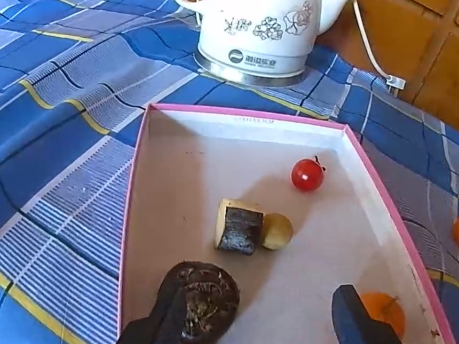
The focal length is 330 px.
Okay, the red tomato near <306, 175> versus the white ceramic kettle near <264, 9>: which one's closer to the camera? the red tomato
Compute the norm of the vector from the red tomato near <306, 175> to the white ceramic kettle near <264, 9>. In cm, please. 20.5 cm
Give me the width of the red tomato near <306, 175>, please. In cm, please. 2.6 cm
